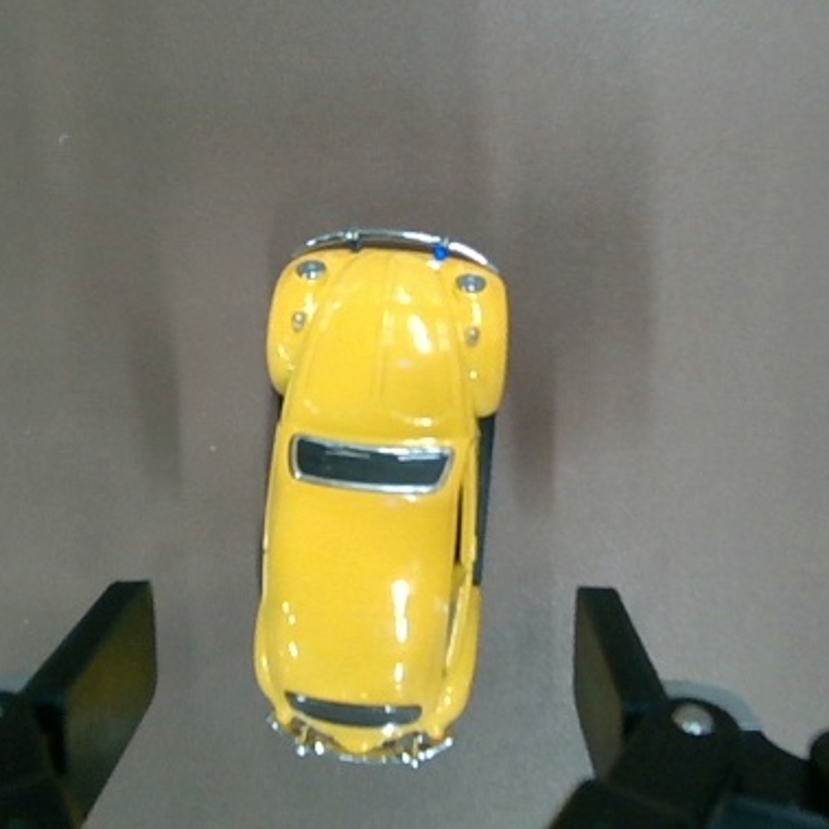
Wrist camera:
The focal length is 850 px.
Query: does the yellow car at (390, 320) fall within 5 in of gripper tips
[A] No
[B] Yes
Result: B
